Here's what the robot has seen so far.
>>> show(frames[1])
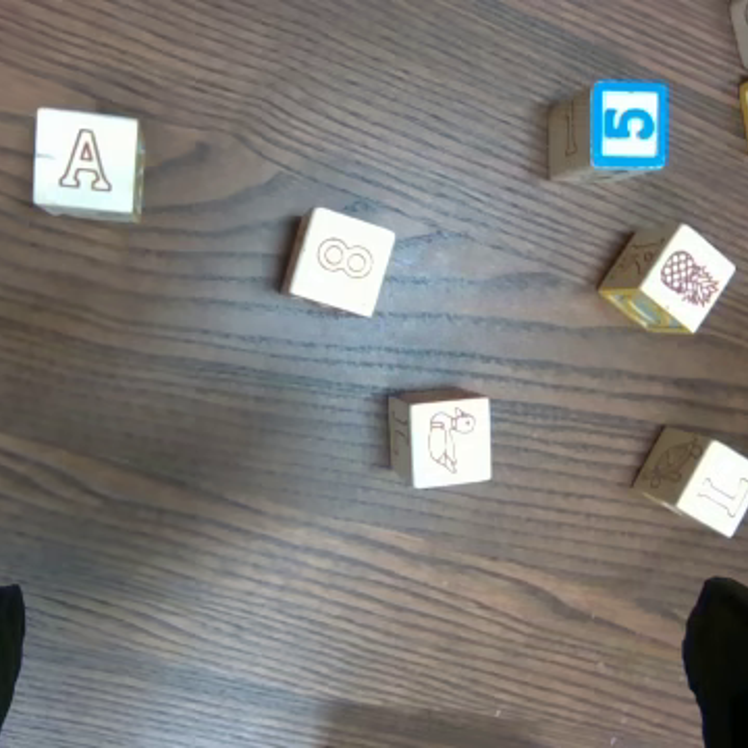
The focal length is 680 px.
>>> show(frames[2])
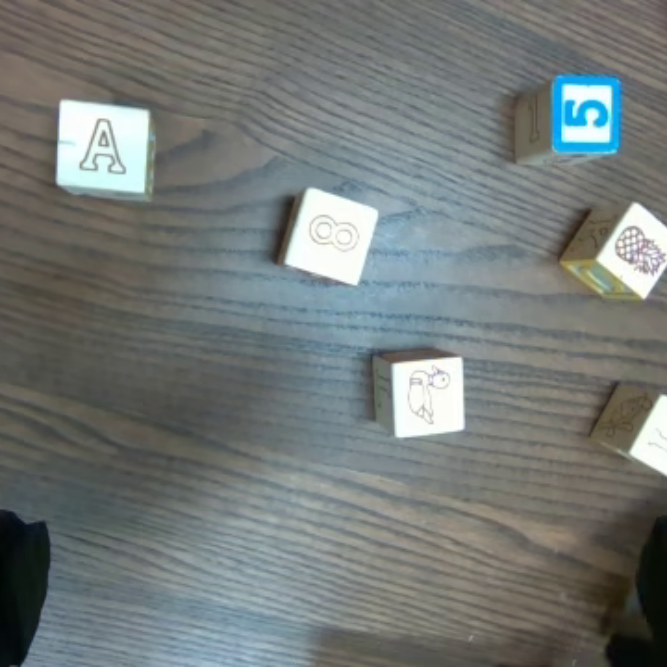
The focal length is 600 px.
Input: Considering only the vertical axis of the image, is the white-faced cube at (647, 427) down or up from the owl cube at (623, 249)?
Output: down
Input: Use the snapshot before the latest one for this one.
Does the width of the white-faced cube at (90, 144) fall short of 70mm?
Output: yes
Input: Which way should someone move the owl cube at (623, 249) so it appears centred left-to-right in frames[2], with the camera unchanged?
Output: left
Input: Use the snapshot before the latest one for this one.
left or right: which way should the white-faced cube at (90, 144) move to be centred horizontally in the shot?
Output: right
